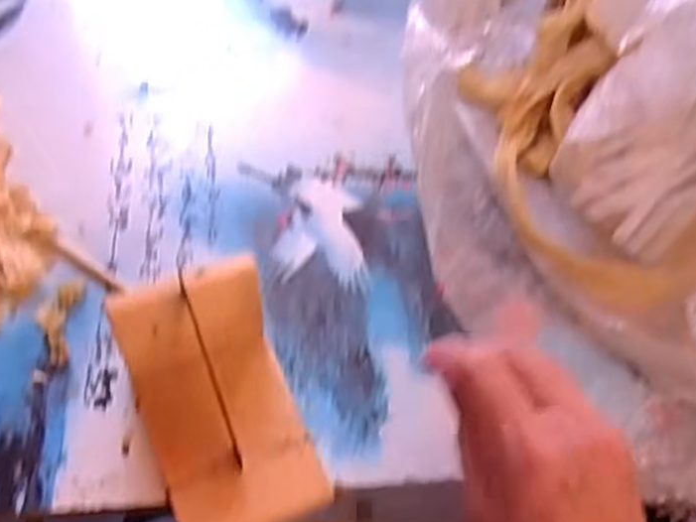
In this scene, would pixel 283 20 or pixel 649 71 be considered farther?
pixel 283 20

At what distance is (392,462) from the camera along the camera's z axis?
0.387m

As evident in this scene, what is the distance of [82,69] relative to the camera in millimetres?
544

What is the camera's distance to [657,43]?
1.466 feet

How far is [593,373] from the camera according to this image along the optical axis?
1.412ft

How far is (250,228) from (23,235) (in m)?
0.134

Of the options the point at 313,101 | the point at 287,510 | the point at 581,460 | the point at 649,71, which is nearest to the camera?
the point at 581,460

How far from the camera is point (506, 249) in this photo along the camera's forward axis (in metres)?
0.470

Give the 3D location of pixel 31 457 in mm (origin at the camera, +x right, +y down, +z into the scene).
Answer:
(-158, 99, 378)

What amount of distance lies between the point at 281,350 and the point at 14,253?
16.6cm

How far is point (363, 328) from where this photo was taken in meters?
0.434

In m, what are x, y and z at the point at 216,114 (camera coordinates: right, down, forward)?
(-0.090, -0.100, 0.524)

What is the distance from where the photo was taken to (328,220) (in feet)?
1.568

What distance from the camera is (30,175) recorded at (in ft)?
1.578

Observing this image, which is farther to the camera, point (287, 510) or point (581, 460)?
point (287, 510)

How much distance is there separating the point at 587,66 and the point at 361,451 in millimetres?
293

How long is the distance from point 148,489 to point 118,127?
0.828 ft

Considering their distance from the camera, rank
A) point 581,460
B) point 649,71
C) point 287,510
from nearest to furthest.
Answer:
point 581,460, point 287,510, point 649,71

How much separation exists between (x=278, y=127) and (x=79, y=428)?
239 millimetres

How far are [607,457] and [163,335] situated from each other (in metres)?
0.210

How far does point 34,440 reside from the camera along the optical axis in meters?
0.383

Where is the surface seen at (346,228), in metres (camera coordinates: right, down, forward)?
(-0.001, -0.020, 0.475)

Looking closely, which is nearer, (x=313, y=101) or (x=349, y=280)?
(x=349, y=280)
